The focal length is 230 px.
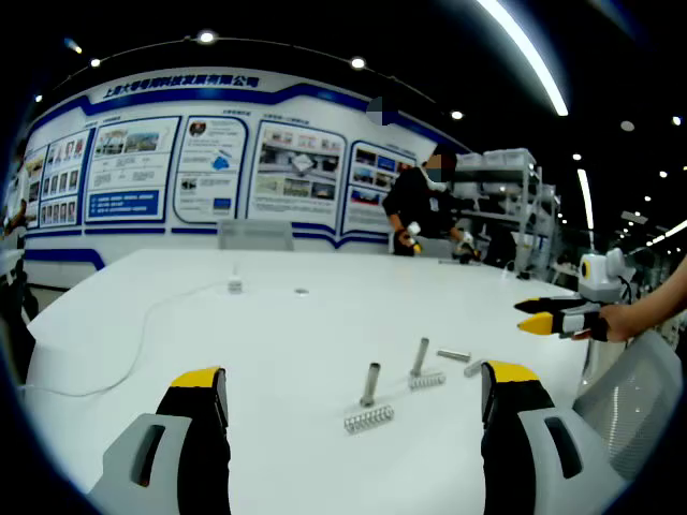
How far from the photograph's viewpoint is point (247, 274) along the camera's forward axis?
0.651 meters

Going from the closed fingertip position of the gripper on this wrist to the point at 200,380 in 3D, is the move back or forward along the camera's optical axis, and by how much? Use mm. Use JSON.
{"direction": "back", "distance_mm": 41}

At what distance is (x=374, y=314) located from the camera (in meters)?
0.488

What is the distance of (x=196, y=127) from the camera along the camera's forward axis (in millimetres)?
1513

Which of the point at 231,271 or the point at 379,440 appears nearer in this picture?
the point at 379,440

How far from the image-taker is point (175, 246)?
1.730m

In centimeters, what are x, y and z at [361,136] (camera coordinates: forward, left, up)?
(229.9, -12.7, 143.4)

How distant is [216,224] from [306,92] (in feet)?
5.445

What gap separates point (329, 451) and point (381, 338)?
246mm

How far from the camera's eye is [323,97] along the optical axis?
1.990 m

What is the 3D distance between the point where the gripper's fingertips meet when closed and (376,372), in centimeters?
11.3

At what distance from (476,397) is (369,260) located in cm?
96.0

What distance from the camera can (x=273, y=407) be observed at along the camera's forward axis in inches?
7.85

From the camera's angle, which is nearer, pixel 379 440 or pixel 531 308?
pixel 379 440

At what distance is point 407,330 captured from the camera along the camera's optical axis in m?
0.426

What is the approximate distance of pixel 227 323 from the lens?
13.84 inches

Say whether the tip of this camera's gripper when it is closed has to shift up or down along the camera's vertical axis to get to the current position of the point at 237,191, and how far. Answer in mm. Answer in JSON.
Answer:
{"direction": "up", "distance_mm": 738}

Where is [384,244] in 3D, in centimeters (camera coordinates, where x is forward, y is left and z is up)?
(278.5, -43.0, 23.7)

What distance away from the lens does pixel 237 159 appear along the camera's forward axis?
180.7 centimetres

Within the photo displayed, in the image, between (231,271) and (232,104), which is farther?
(232,104)

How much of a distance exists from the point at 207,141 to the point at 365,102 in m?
1.803

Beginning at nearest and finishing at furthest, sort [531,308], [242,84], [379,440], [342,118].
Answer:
1. [379,440]
2. [531,308]
3. [242,84]
4. [342,118]

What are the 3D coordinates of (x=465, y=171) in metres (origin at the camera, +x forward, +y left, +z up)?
(2.387, -1.421, 1.136)

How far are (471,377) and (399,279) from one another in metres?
0.560

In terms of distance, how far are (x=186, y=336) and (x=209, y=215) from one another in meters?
1.961

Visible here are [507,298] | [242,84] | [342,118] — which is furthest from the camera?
[342,118]

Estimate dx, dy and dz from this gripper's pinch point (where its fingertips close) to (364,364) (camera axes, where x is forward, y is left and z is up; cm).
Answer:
(18.9, -1.7, -8.7)
